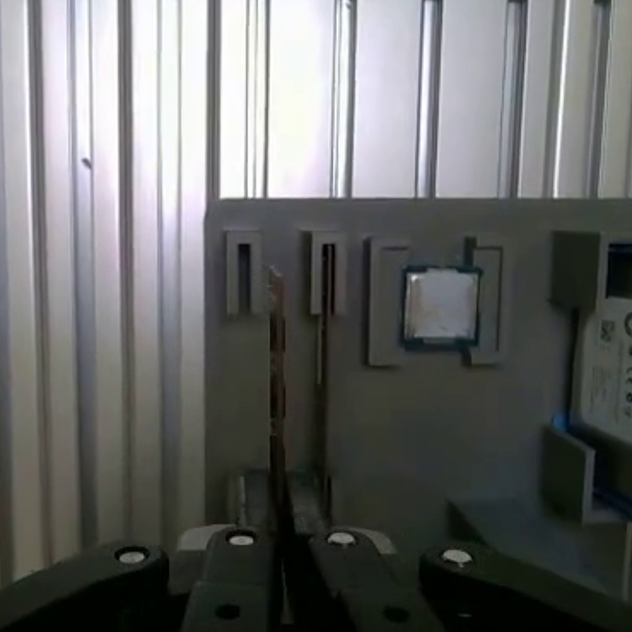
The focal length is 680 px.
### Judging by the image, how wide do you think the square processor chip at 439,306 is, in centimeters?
3.5 centimeters.

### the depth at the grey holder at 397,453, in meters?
0.316 meters.

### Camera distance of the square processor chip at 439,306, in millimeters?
297 millimeters.

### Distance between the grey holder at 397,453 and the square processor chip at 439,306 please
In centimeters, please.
7.3 centimeters.

